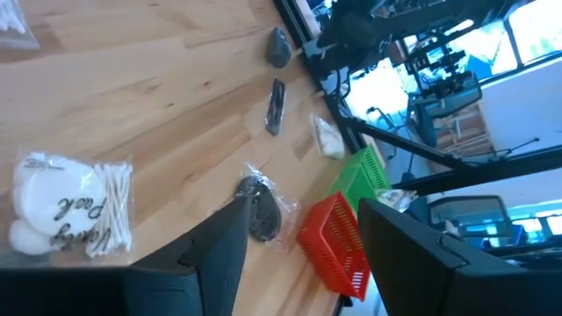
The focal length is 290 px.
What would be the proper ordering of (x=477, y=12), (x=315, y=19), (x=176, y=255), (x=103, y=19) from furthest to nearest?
1. (x=315, y=19)
2. (x=477, y=12)
3. (x=103, y=19)
4. (x=176, y=255)

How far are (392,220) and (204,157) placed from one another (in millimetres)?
313

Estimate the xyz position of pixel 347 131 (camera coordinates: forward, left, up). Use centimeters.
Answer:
(70.2, -15.9, 7.3)

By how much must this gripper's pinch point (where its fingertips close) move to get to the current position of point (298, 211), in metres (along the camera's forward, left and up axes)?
(0.373, -0.016, -0.068)

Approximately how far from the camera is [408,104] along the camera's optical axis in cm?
323.1

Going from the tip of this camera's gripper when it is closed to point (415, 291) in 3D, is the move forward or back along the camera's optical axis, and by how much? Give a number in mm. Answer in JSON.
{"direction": "back", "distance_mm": 40}

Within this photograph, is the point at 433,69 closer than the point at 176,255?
No

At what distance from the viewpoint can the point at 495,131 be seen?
393.2cm

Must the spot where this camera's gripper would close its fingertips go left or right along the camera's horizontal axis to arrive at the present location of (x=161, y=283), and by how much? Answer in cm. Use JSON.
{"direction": "left", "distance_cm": 2.8}

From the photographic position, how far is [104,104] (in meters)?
0.29

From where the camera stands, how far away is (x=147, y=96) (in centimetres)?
32.7

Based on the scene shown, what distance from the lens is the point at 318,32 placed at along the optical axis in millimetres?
767

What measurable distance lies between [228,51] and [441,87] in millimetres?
2531

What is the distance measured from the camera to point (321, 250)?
1.431 ft

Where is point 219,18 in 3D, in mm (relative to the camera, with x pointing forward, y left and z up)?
(471, 105, 236)

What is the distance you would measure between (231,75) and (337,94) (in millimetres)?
314

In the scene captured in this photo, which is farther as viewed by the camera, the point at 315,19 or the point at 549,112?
the point at 549,112

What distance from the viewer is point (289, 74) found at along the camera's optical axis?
595 mm

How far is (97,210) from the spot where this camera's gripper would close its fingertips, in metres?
0.21

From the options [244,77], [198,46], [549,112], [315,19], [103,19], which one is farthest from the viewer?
[549,112]

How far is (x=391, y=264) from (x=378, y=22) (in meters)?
0.60

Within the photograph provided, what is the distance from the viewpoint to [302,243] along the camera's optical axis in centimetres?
45.7

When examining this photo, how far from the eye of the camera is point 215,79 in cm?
42.1

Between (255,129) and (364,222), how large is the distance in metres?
0.38

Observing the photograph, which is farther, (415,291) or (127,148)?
(127,148)

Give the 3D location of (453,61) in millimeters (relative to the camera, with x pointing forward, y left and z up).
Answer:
(2457, -1488, 862)

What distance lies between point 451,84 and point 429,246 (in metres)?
2.90
